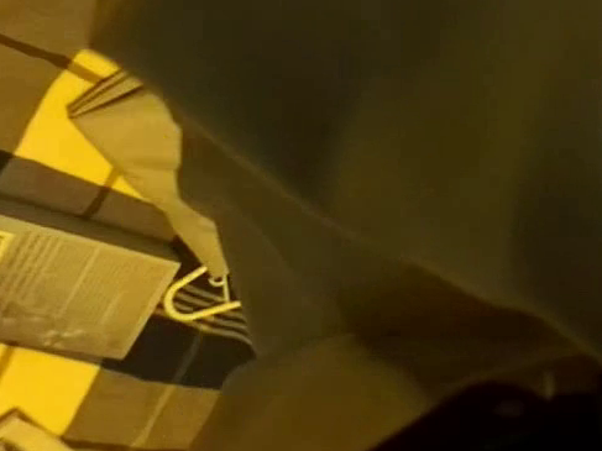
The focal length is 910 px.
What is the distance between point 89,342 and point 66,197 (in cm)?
14.1

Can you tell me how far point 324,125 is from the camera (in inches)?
7.85

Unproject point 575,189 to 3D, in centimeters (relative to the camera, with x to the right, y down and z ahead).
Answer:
(5.0, -0.7, 16.1)

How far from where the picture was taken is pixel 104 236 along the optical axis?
2.562 feet

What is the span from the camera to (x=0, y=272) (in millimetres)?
757

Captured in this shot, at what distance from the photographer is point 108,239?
78.2 cm

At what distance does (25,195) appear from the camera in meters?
0.741

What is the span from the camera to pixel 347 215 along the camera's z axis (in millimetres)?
200

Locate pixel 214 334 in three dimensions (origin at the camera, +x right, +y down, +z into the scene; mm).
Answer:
(-78, 103, 887)

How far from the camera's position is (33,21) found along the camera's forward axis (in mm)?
680

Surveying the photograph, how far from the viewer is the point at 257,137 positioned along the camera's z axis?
204mm

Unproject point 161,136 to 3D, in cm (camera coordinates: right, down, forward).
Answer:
(-10.5, -6.9, 74.6)

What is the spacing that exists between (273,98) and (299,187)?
0.020 metres

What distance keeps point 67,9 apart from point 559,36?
0.573m

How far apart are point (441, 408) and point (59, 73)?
630 millimetres

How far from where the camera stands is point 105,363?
0.844 m
